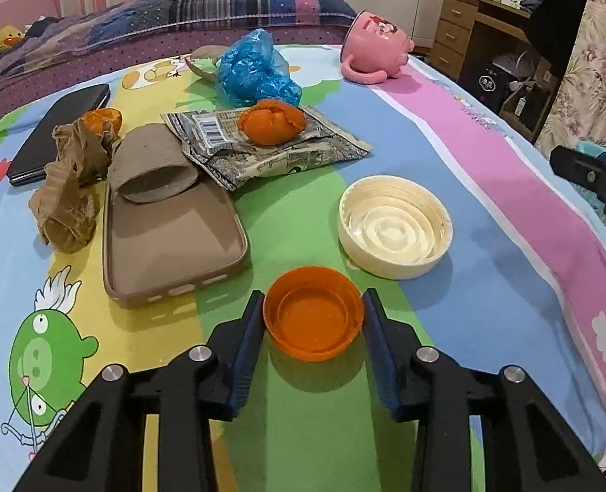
How far away from the viewer does point column 124, row 150 sit?

roughly 15.4 cm

What distance separates point column 352, row 44 from the camera?

roughly 27.9 cm

Do you think point column 333, row 305 or point column 227, row 200 is closer to the camera?

point column 333, row 305

Quick one: depth of point column 492, row 227?

roughly 16.8 cm

Give me the range from the camera to point column 177, row 175.

roughly 15.8 cm

Straight-line distance, point column 352, row 44 to point column 333, row 305?

roughly 29.9 cm

